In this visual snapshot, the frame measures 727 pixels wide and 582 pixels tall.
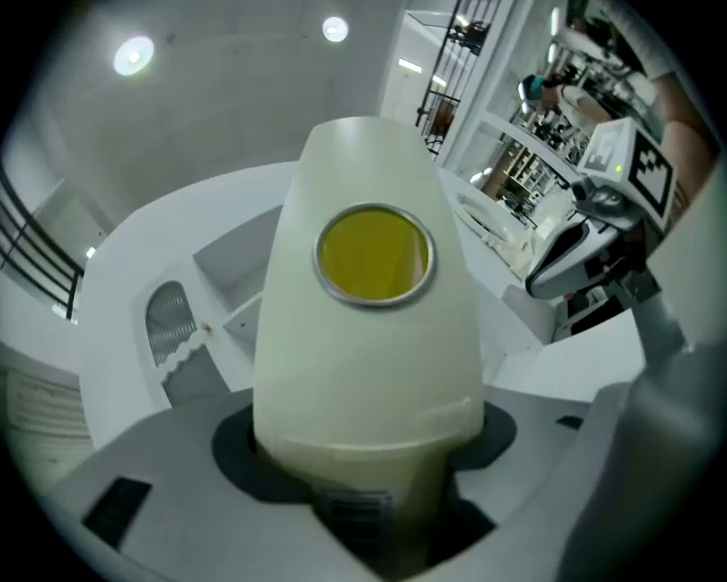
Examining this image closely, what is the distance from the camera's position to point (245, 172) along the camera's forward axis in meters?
1.161

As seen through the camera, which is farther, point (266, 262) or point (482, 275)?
point (482, 275)

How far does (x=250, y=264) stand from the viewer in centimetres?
66.2

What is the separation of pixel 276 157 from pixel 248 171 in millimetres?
3236

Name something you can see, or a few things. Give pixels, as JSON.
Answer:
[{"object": "case", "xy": [369, 365]}]

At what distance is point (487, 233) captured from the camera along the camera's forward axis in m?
1.094

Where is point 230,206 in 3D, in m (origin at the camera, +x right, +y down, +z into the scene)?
(-0.886, -0.556, 0.891)

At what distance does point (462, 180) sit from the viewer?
5.821 ft

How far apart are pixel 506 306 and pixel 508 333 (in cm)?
14.1

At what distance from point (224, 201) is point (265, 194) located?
30.3 cm

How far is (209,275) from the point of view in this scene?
1.701 ft

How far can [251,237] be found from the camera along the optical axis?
584 mm

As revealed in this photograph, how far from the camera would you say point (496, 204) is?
5.244 feet

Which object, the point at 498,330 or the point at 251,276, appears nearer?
the point at 498,330

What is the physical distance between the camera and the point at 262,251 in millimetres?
674

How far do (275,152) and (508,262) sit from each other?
16.185 feet

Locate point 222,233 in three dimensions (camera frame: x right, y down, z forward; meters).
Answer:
(-0.503, -0.202, 0.487)
